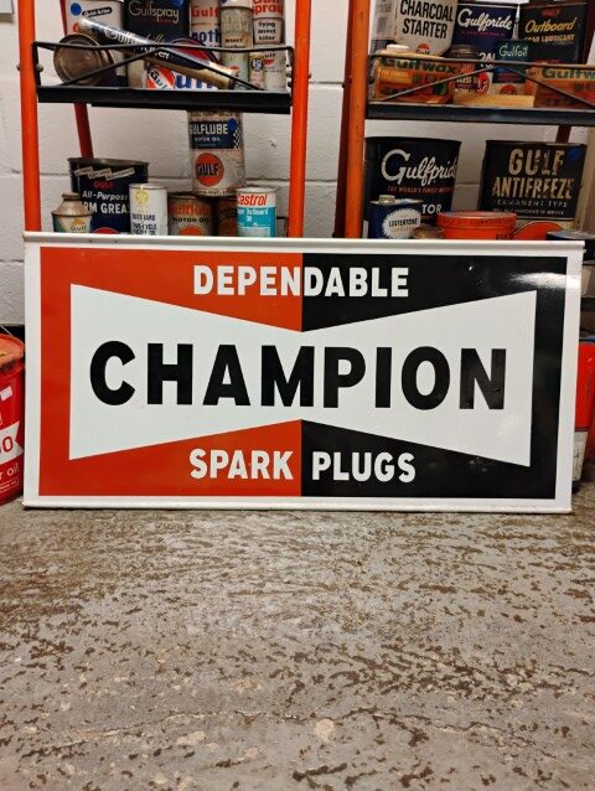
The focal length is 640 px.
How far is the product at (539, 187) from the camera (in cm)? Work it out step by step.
Opposite edges: (480, 180), (582, 180)
True size ≈ 19.7 cm
Size in the image = 582 - 480 = 102 px
Depth = focal length · true size / size in the image = 640 · 19.7 / 102 = 123.6 cm
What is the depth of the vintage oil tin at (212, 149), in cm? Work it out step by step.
Opposite edges: (214, 112), (219, 196)
True size ≈ 15.4 cm
Size in the image = √((219 - 214)² + (196 - 112)²) = 84 px
Depth = focal length · true size / size in the image = 640 · 15.4 / 84 = 117.3 cm
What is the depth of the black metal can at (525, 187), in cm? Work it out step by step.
Opposite edges: (480, 180), (582, 180)
True size ≈ 19.7 cm
Size in the image = 582 - 480 = 102 px
Depth = focal length · true size / size in the image = 640 · 19.7 / 102 = 123.6 cm
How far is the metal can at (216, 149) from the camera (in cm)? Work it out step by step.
Opposite edges: (215, 112), (220, 196)
True size ≈ 15.4 cm
Size in the image = √((220 - 215)² + (196 - 112)²) = 84 px
Depth = focal length · true size / size in the image = 640 · 15.4 / 84 = 117.3 cm
